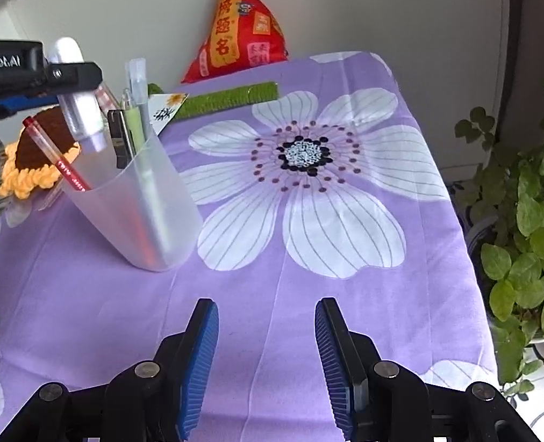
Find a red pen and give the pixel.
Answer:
(56, 156)

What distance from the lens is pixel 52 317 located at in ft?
0.79

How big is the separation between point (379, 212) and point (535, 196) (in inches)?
9.87

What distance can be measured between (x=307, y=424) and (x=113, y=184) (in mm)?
171

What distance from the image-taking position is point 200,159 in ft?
1.06

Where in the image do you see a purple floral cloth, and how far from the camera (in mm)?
[325, 188], 256 mm

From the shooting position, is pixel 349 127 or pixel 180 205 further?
pixel 349 127

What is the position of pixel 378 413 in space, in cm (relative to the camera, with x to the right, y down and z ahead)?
(2.6, 4.7, 6.8)

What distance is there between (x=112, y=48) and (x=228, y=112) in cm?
43.7

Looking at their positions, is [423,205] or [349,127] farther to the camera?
[349,127]

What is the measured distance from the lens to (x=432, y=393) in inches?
2.78

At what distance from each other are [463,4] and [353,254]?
62.5cm

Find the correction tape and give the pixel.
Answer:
[78, 107]

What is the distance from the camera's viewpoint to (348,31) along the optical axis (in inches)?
22.14

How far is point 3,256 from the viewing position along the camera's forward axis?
32.5 centimetres

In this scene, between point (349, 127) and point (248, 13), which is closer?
point (349, 127)

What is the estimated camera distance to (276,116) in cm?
33.9

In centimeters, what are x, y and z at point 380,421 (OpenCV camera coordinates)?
(2.6, 4.8, 6.6)

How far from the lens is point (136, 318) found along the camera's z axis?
0.22 meters

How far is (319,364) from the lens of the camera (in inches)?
6.80
